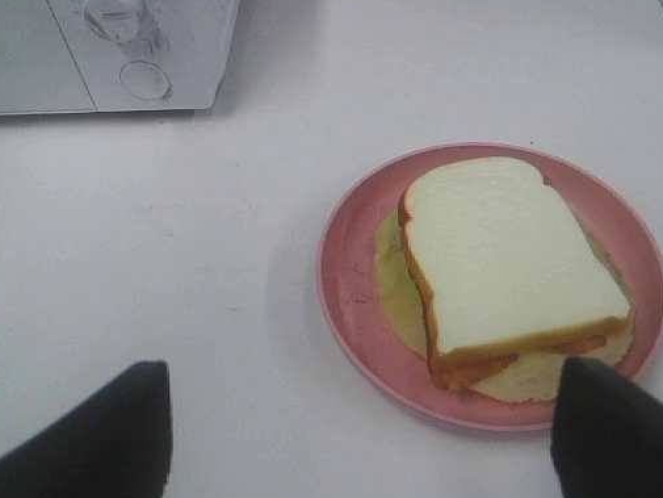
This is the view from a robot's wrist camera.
What is the Euclidean distance between the pink round plate at (x=351, y=302) and the microwave at (x=88, y=25)?
Options: 455 mm | 266 mm
Answer: 266 mm
How far from point (x=590, y=212) is point (x=432, y=337)?
Options: 627 mm | 397 mm | 252 mm | 159 mm
Answer: 159 mm
Compute the norm of the vector from point (x=399, y=213) to point (x=617, y=294).
Options: 134 mm | 285 mm
Answer: 134 mm
Please estimate how far point (x=101, y=34) lies from point (x=586, y=429).
Options: 202 mm | 94 mm | 434 mm
Answer: 434 mm
i need the depth for the pink round plate at (x=351, y=302)
Options: 672 mm | 156 mm | 253 mm | 413 mm
Answer: 413 mm
Point (x=294, y=351) and the microwave at (x=88, y=25): which one is nearer to the camera?
Options: point (x=294, y=351) | the microwave at (x=88, y=25)
Answer: point (x=294, y=351)
Under 65 mm from the camera, point (x=586, y=429)?
Options: No | Yes
Answer: No
